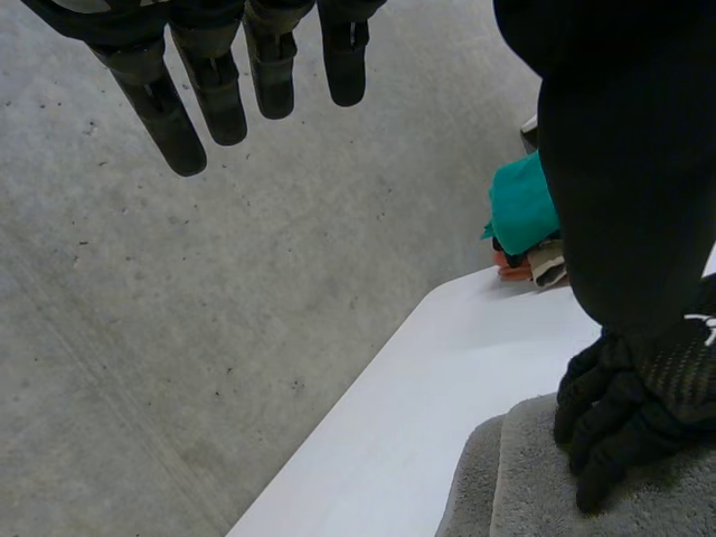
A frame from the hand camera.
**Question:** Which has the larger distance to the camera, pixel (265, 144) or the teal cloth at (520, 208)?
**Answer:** Comparing the teal cloth at (520, 208) and pixel (265, 144), the more distant object is pixel (265, 144).

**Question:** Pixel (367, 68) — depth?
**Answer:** Pixel (367, 68) is at a depth of 44.5 in.

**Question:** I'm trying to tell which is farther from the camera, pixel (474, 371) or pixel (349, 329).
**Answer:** Of pixel (474, 371) and pixel (349, 329), the camera is farther from pixel (349, 329).

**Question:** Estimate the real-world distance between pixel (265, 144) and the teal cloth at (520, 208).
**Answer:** The teal cloth at (520, 208) lies at a distance from pixel (265, 144) of about 18.9 in.

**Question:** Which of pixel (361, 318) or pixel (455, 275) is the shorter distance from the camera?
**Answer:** Of the two, pixel (361, 318) and pixel (455, 275), the one nearest the camera is pixel (361, 318).

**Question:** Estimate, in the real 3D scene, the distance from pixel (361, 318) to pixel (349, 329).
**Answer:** In the real scene, pixel (361, 318) and pixel (349, 329) are separated by 1.7 in, point to point.

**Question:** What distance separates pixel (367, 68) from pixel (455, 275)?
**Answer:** Pixel (455, 275) lies at a distance from pixel (367, 68) of about 22.9 in.

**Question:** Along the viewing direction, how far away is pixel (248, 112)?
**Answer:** Pixel (248, 112) has a depth from the camera of 32.5 in.

